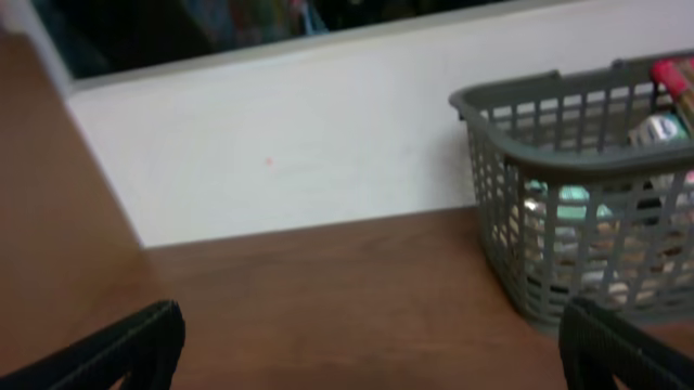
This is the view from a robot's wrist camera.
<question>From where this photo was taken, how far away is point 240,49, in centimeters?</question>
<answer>It's roughly 65.4 centimeters from the lens.</answer>
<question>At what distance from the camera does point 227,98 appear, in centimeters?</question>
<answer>Approximately 66.5 centimeters.</answer>
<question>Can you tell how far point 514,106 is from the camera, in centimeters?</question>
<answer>Approximately 54.2 centimeters.</answer>
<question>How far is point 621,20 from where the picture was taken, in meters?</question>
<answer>0.593 meters, roughly.</answer>
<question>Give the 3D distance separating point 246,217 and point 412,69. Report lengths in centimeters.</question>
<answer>Just about 46.3 centimeters.</answer>
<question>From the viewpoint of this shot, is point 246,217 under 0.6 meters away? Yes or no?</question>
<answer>No.</answer>
